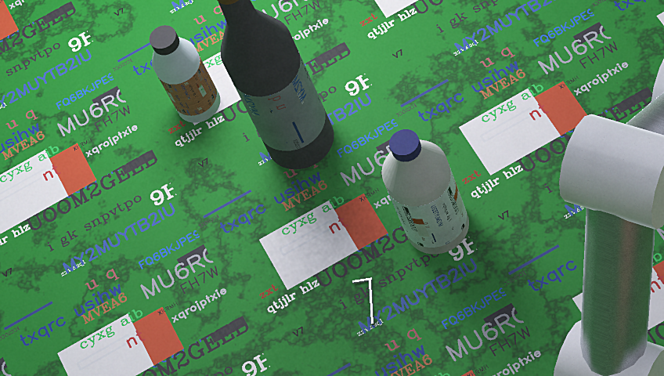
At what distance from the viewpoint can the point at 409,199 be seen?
83.01 inches

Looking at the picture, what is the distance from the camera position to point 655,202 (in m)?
1.738

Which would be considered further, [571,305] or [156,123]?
[156,123]

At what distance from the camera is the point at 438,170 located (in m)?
2.104

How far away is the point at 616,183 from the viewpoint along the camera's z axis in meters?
1.742

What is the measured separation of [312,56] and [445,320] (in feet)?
1.236

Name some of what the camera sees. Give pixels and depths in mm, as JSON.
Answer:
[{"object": "bottle", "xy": [183, 75], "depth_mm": 2285}]

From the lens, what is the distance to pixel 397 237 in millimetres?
2227

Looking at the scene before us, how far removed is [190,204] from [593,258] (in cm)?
62.3

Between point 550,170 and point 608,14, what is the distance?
202 mm

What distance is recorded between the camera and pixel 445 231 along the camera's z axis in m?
2.171

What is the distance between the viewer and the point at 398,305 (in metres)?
2.186

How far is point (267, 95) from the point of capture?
7.128 ft

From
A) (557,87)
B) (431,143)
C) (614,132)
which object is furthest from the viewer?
(557,87)

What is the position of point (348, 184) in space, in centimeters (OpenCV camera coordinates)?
(1.7, -0.4, 227.4)

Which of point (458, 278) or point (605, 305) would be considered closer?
point (605, 305)

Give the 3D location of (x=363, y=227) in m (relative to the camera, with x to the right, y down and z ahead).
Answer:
(0.034, 0.042, 2.243)

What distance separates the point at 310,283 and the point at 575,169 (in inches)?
20.95
